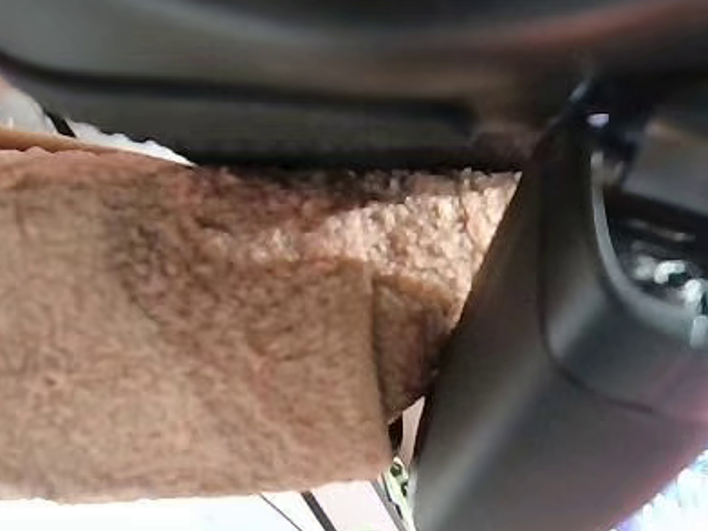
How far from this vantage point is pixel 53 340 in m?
0.096

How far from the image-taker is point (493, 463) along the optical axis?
0.232 ft

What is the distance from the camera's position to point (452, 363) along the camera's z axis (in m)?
0.077

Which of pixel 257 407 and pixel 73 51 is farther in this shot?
pixel 257 407

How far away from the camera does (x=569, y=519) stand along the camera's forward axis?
74 mm

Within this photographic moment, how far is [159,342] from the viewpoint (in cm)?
8.9

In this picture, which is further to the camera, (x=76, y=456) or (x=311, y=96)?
(x=76, y=456)

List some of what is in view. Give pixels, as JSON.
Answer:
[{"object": "cloth", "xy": [93, 322]}]

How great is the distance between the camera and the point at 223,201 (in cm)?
8.3

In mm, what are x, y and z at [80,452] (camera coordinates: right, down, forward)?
(-49, 34, 99)

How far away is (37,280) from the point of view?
9.5 centimetres

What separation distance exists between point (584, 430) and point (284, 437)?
0.156 feet

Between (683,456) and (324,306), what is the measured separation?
0.052 meters

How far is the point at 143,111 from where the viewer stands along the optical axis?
6.4 centimetres

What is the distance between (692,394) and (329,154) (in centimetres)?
5.3

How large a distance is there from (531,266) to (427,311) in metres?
0.027

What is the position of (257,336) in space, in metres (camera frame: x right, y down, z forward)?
(-0.015, 0.011, 0.084)
